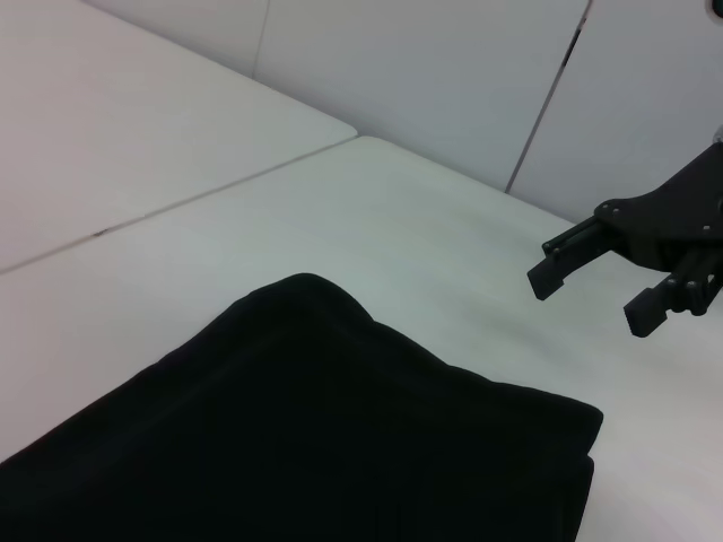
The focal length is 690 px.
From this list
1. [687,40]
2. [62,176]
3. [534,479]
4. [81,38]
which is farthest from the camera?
[81,38]

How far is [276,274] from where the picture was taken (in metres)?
0.524

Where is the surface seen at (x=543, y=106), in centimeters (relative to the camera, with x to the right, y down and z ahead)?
(22.6, -20.2, 82.5)

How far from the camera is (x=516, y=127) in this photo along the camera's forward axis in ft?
2.769

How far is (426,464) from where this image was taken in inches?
15.12

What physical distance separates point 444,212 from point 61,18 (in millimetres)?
572

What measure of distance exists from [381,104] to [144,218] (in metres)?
0.452

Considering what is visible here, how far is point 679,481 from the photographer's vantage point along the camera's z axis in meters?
0.453

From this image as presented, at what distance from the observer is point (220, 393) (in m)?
0.379

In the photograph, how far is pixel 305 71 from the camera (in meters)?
0.922

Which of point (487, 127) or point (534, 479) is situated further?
point (487, 127)

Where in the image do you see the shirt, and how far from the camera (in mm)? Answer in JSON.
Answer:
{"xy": [316, 440], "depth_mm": 369}

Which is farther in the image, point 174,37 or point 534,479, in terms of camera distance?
point 174,37

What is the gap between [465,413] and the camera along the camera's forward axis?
0.430 meters

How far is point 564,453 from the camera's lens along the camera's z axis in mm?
428

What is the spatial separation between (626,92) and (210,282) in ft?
1.799

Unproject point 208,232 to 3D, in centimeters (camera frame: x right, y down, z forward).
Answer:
(-11.6, -3.5, 54.8)

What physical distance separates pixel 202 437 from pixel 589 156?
634 millimetres
